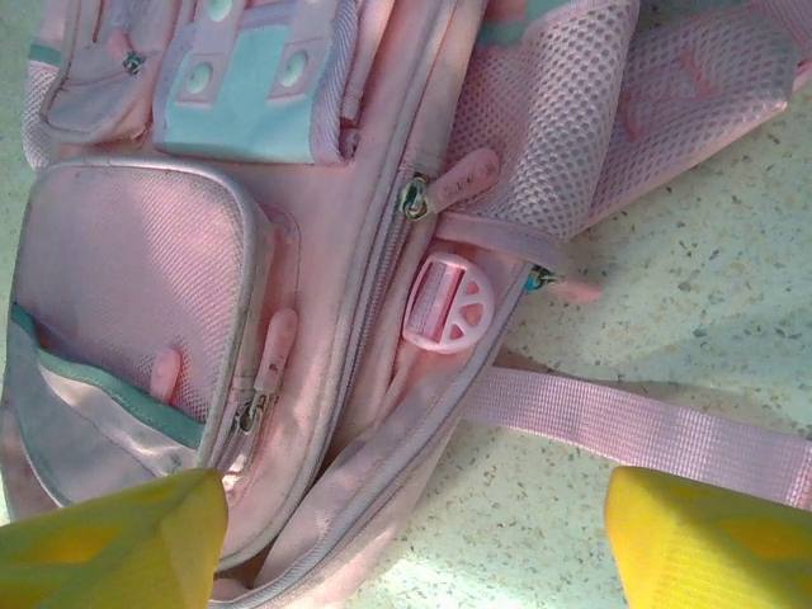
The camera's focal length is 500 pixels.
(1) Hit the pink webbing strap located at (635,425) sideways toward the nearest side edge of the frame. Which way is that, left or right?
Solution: right
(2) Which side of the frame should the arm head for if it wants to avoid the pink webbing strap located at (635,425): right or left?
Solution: left
